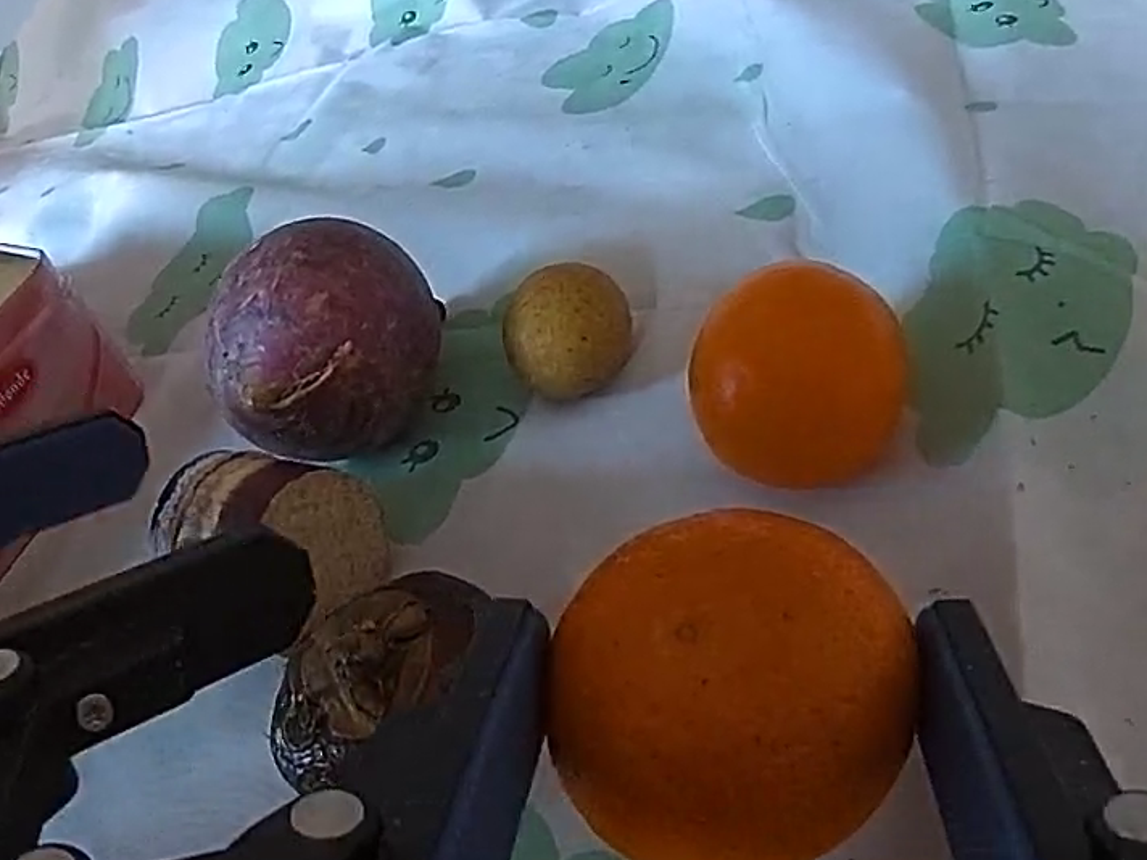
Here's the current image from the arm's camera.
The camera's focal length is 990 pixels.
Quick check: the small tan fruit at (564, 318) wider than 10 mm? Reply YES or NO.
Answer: YES.
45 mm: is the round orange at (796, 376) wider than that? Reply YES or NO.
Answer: NO.
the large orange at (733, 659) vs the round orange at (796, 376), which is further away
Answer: The round orange.
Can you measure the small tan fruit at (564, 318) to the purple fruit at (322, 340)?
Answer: About 45 mm.
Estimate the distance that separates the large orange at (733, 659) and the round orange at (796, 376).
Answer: About 56 mm.
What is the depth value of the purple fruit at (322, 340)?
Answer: About 167 mm.
